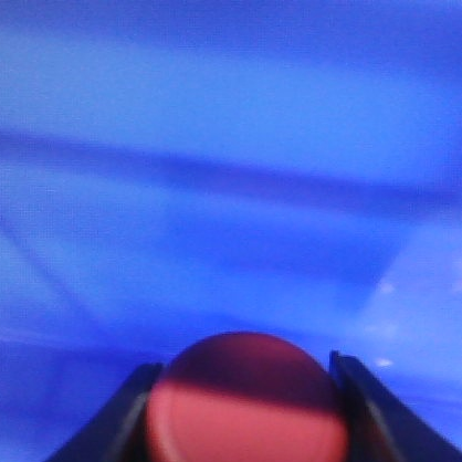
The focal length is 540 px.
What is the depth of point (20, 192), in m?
0.111
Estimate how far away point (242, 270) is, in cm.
12.2
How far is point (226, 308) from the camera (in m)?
0.140
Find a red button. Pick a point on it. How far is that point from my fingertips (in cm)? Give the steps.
Where the fingertips would meet: pixel (250, 401), depth ≈ 11.7 cm
Red button: pixel (248, 433), depth ≈ 9.1 cm
Forward = object depth - fingertip depth = 9.1 - 11.7 = -2.6 cm
Right of the fingertips ≈ -0.1 cm
Down from the fingertips ≈ -0.2 cm
Straight-line distance = √(forward² + right² + down²) = √((-2.6)² + (-0.1)² + (-0.2)²) = 2.6 cm
